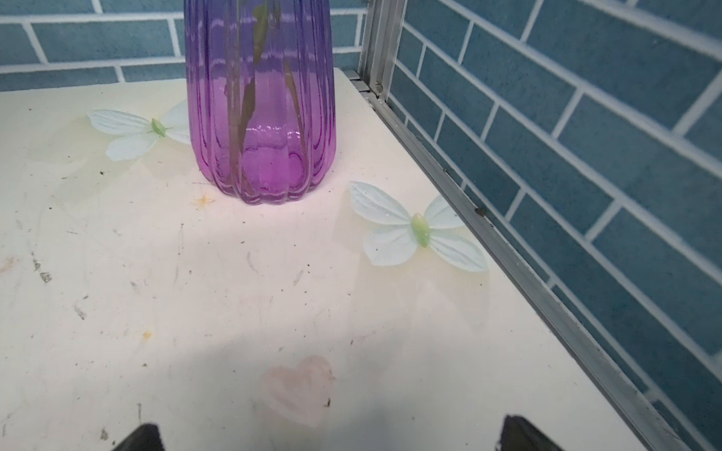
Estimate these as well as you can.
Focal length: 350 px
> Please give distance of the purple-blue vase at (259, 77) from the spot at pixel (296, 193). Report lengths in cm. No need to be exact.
8 centimetres
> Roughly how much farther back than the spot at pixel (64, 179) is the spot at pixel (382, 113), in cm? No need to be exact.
18 centimetres
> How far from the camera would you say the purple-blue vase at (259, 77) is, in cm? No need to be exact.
21 centimetres
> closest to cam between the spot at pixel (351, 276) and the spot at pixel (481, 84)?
the spot at pixel (351, 276)
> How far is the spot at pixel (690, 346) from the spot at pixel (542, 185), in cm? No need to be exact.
14 centimetres
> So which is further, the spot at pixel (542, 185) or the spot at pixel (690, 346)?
the spot at pixel (542, 185)
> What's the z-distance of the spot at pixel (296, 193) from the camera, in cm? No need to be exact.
26 centimetres
